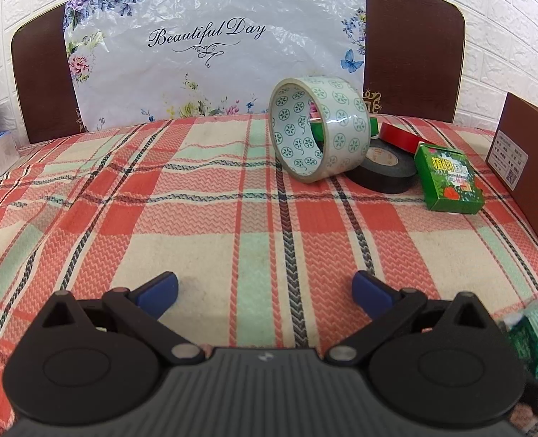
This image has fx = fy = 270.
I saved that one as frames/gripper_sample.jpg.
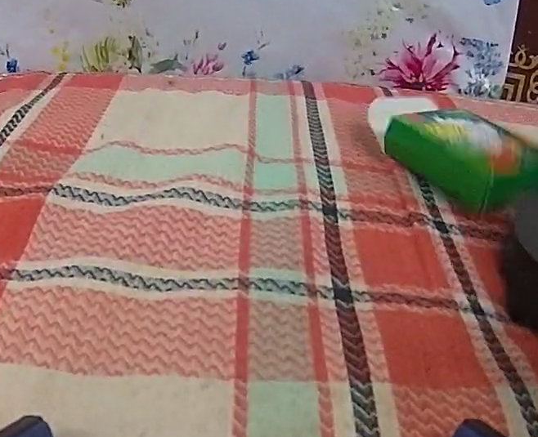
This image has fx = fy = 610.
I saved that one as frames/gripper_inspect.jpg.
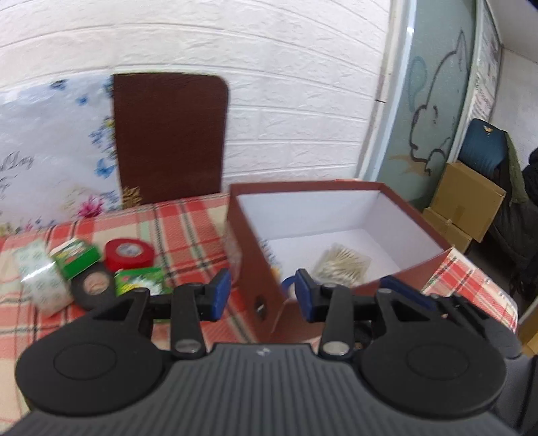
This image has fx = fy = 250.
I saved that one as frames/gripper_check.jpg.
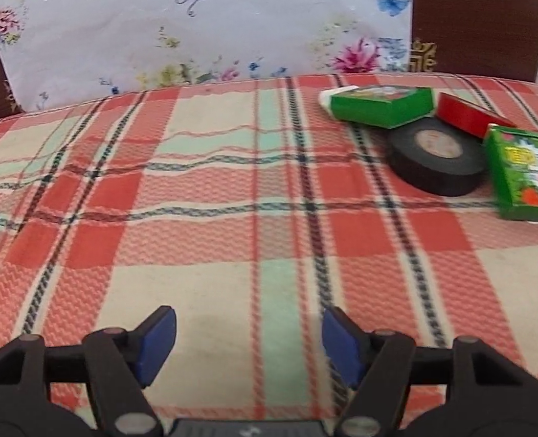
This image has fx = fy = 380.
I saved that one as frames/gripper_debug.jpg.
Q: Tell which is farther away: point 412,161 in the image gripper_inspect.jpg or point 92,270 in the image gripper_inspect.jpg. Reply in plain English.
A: It would be point 412,161 in the image gripper_inspect.jpg.
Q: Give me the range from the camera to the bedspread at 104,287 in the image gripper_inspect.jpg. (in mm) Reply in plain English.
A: Around 176 millimeters.
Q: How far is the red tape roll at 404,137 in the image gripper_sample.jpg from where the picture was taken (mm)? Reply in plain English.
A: 224 millimeters from the camera.
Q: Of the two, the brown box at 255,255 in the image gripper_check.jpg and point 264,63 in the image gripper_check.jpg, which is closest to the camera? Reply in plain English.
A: The brown box at 255,255 in the image gripper_check.jpg sits closer.
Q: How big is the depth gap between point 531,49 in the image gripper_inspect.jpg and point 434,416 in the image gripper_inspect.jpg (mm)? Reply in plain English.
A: About 224 millimeters.
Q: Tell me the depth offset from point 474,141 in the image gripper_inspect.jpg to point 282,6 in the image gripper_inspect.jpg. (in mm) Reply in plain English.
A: About 105 millimeters.
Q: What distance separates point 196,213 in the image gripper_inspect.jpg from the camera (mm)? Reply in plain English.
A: About 215 millimeters from the camera.
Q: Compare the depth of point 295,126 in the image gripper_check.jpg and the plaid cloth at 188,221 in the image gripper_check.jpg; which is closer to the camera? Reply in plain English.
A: That's the plaid cloth at 188,221 in the image gripper_check.jpg.
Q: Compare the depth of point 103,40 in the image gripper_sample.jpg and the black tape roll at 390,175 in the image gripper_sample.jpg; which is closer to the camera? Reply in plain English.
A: It's the black tape roll at 390,175 in the image gripper_sample.jpg.
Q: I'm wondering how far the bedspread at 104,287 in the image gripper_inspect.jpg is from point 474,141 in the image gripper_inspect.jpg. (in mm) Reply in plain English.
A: About 161 millimeters apart.
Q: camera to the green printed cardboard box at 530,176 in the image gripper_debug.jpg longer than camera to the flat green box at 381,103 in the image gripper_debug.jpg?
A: No.
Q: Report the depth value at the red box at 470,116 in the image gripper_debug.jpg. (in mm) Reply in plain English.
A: It's about 234 millimeters away.
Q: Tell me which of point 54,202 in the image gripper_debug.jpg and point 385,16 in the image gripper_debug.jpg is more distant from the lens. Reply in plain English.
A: Point 385,16 in the image gripper_debug.jpg is deeper.
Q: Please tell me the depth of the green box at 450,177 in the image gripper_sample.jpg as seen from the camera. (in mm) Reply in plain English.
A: Maybe 183 millimeters.
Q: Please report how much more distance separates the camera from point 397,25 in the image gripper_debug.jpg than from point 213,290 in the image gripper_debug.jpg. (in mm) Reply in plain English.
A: Around 174 millimeters, I think.
